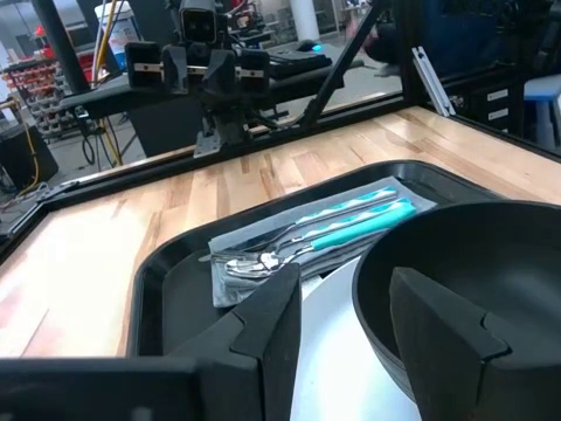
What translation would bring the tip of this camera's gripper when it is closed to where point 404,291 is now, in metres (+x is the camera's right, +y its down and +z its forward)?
(0.011, -0.001, -0.020)

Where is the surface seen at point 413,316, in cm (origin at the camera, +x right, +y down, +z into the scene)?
(3.0, 2.4, 8.4)

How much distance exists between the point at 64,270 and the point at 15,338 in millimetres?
115

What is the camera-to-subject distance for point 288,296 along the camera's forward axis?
8.2 cm

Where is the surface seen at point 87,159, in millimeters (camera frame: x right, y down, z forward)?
(-1832, -484, 3755)

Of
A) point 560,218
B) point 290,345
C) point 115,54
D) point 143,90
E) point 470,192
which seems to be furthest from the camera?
point 115,54

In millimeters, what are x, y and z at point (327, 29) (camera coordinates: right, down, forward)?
(501, -1886, 3926)

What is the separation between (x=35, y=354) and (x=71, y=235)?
26.7 centimetres

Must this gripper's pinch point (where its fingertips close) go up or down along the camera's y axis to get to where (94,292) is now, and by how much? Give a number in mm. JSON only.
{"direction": "down", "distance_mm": 71}

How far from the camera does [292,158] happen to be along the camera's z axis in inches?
25.18

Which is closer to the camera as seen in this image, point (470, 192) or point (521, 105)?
point (470, 192)

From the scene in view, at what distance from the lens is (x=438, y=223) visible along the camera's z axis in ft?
0.79

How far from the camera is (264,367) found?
6.1 cm

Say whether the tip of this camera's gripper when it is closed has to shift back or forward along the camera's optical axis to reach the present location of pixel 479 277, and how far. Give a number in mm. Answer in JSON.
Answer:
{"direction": "forward", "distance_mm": 133}

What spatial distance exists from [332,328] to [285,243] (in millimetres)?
132

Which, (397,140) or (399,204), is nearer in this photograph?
(399,204)

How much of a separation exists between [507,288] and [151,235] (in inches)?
16.98

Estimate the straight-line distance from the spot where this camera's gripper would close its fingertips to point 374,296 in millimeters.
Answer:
116

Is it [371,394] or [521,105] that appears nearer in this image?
[371,394]

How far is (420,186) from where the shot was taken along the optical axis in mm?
439

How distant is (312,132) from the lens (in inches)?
28.56

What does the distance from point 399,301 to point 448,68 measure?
78.4 cm

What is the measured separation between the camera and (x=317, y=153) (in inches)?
24.91

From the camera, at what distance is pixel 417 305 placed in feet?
0.26

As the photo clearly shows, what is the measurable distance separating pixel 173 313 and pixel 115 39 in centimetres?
122.1

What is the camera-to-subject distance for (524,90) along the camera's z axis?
0.74m

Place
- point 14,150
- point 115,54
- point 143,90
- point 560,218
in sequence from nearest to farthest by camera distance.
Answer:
point 560,218
point 143,90
point 115,54
point 14,150
